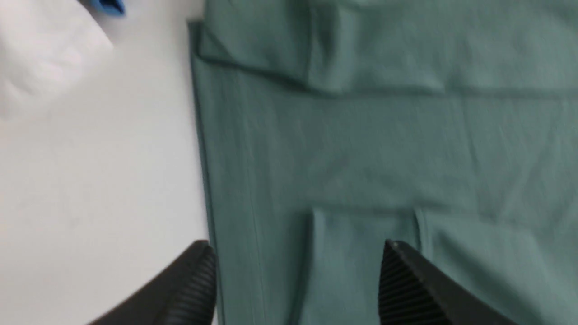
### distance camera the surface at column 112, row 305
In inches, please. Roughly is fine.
~8 inches.

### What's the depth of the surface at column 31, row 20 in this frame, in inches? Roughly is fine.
~7 inches.

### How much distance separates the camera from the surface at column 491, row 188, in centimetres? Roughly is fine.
~22 centimetres.

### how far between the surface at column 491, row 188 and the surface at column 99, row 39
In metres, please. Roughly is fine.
~0.22 metres.

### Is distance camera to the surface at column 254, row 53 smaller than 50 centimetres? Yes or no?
Yes.

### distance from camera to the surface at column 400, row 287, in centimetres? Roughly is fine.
~10 centimetres.

